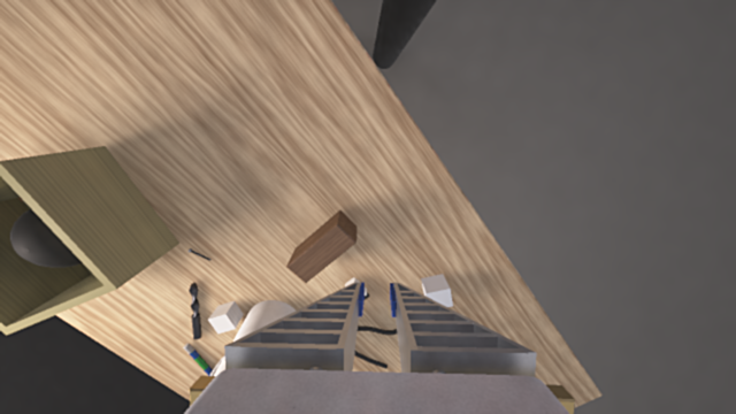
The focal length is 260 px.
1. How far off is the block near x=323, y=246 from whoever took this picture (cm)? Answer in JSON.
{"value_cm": 26.8}
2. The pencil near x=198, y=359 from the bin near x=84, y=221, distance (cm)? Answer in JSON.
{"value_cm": 24.4}
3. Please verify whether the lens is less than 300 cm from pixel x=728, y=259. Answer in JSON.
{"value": true}
